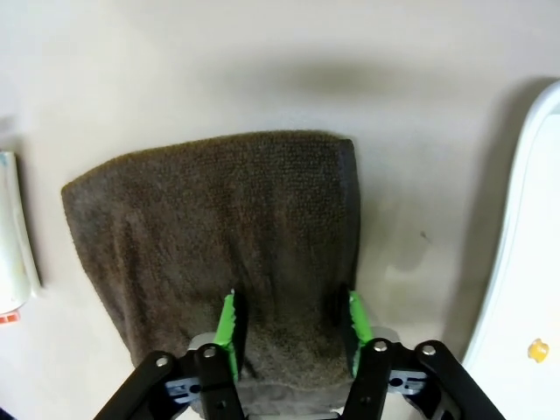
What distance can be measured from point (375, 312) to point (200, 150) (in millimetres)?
118

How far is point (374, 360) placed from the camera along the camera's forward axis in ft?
0.301

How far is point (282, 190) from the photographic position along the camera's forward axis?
0.437 ft

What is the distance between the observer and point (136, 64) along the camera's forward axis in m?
0.138

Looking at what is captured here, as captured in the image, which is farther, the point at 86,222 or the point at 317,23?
the point at 86,222

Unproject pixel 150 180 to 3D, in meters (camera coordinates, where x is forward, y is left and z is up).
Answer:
(0.144, 0.062, 0.017)

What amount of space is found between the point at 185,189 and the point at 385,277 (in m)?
0.104

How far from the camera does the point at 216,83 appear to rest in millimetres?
136

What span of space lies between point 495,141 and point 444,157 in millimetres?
28

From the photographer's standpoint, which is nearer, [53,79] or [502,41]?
[502,41]

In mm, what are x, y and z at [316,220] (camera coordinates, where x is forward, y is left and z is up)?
(135, -16, -1)

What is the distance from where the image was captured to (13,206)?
164 millimetres

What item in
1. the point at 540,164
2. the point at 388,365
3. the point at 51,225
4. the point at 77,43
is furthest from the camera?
the point at 51,225

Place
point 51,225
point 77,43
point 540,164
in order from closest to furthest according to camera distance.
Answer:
point 540,164
point 77,43
point 51,225

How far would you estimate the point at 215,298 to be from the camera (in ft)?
0.509

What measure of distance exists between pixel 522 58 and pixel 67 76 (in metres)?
0.244

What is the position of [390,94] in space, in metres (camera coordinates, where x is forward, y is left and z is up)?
(0.126, -0.048, 0.053)

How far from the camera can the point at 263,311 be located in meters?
0.152

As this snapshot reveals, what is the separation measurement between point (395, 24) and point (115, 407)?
0.570 ft

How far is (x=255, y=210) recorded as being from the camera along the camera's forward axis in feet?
0.450

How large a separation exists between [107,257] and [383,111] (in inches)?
6.30

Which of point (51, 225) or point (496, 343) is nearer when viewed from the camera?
point (496, 343)

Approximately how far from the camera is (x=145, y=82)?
14.0 centimetres
